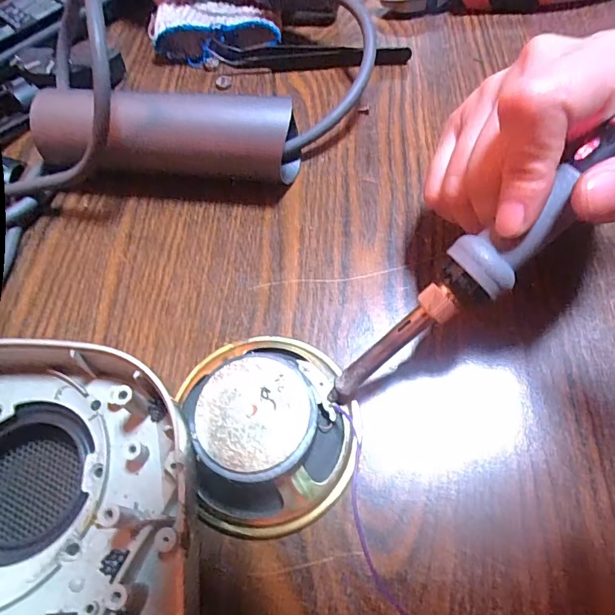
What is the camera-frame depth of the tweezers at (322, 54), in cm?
27.7
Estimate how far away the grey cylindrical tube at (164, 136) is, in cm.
22.9
